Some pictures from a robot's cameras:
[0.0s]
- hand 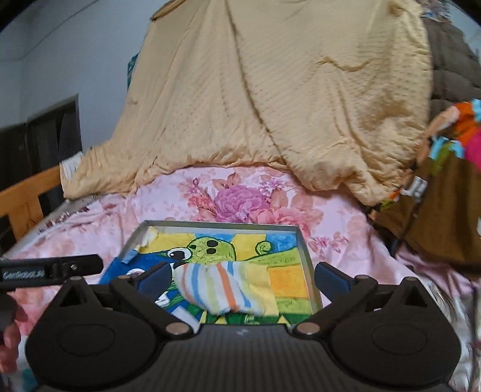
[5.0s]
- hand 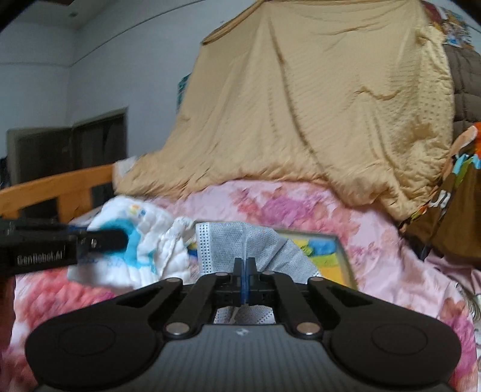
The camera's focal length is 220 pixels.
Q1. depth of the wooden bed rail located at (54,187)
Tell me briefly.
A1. About 468 millimeters from the camera.

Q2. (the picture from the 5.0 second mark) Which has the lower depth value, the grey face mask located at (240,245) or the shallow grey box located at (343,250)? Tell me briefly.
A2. The grey face mask, by the look of it.

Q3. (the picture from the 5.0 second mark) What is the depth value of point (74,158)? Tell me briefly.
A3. Maybe 1754 millimeters.

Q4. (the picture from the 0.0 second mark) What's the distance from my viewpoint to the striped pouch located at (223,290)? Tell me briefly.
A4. 322 millimeters from the camera.

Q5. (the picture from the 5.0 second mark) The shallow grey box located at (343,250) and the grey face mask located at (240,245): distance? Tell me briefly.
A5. About 369 millimeters.

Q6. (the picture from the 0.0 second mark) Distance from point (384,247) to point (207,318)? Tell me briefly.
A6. Looks like 374 millimeters.

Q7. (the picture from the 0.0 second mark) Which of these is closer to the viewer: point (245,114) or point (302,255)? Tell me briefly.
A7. Going with point (302,255).

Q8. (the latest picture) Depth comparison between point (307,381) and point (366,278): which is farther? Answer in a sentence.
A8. Point (366,278) is farther.

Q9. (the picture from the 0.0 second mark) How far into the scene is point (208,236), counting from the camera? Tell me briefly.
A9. 504 millimeters.

